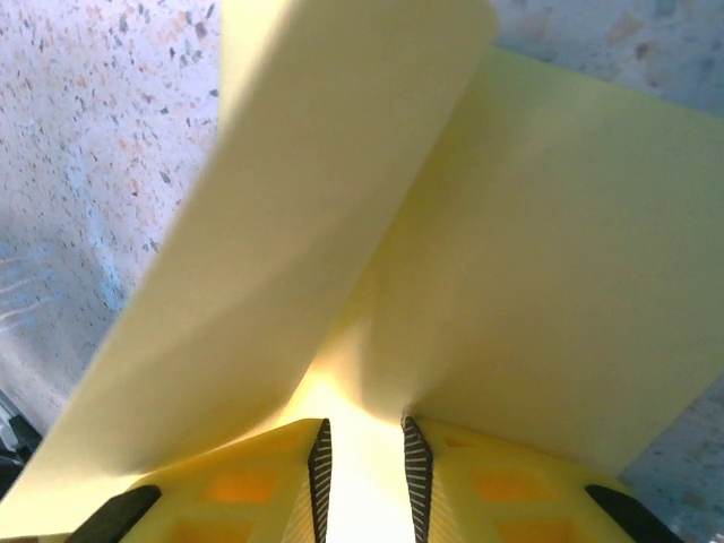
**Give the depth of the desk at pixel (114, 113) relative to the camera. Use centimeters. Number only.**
11.8

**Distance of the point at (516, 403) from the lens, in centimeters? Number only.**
7.4

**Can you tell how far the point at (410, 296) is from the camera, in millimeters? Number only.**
79

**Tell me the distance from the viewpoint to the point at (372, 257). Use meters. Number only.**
0.082

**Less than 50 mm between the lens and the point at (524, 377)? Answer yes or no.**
No

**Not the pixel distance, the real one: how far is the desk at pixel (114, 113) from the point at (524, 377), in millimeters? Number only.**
120

